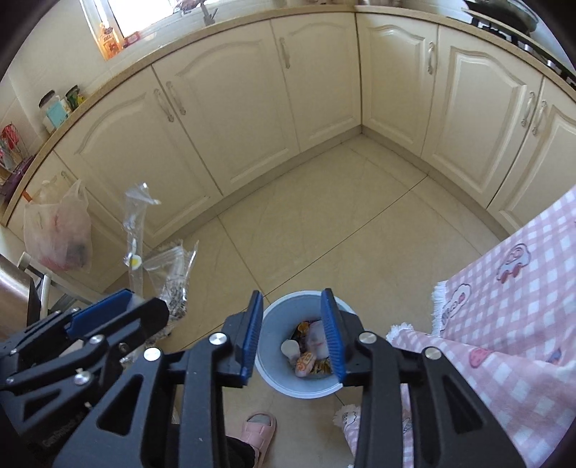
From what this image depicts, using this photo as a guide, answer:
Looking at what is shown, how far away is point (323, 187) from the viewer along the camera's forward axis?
3.253ft

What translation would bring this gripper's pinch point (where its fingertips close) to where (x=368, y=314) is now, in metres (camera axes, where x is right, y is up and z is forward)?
(0.257, -0.208, 0.546)

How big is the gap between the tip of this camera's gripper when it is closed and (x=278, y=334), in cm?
50.3

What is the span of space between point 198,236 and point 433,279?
1.011m

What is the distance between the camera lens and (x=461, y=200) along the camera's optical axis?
0.802 meters

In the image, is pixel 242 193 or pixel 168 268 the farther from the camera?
pixel 242 193

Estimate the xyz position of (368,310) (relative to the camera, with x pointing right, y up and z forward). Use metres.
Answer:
(0.259, -0.231, 0.684)

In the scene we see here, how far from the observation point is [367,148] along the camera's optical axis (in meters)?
1.090

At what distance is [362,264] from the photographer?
2.530 ft

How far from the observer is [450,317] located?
265mm

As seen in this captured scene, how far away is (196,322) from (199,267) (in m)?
0.236

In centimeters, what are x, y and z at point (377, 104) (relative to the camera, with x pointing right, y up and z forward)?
(43.8, 68.9, 90.6)

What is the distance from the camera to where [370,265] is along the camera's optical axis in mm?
765

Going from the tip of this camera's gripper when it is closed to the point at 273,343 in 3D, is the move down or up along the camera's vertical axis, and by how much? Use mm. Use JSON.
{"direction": "down", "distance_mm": 245}

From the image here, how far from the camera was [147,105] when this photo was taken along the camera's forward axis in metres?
0.494

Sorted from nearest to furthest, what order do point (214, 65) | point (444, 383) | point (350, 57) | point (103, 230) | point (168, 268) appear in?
point (444, 383) → point (168, 268) → point (214, 65) → point (103, 230) → point (350, 57)

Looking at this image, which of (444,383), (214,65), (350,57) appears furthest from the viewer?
(350,57)

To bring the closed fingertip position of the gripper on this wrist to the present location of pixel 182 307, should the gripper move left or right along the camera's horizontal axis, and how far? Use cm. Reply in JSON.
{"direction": "left", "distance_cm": 6.9}

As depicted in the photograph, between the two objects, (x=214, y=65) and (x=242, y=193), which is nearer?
(x=214, y=65)

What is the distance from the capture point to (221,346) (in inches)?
2.90

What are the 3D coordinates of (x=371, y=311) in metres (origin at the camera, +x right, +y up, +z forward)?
(0.270, -0.234, 0.680)

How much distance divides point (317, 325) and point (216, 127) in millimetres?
749

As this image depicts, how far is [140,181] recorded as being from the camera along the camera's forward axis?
664 millimetres

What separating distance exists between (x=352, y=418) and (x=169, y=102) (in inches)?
39.68

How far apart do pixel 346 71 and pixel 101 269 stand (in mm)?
1487

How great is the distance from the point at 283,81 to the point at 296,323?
874 mm
